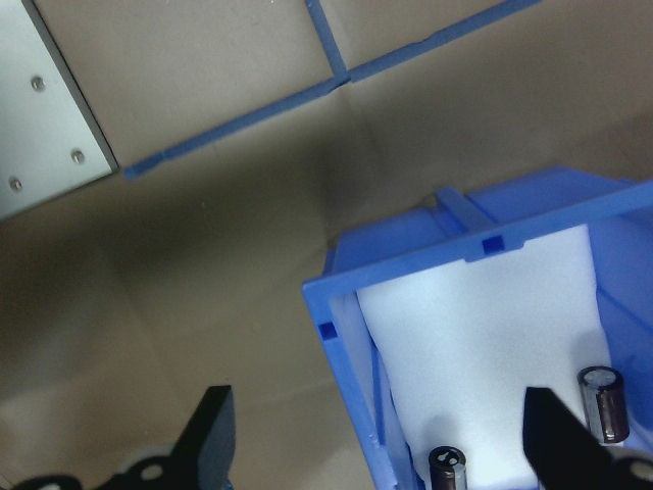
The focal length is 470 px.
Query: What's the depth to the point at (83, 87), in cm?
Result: 36.2 cm
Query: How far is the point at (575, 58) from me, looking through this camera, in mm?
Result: 337 mm
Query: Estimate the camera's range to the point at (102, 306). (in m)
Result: 0.409 m
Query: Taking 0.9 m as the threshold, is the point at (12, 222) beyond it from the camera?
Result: nope
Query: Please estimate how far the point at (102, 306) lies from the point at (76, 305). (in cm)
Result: 2.4 cm
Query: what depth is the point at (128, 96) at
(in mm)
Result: 361 mm
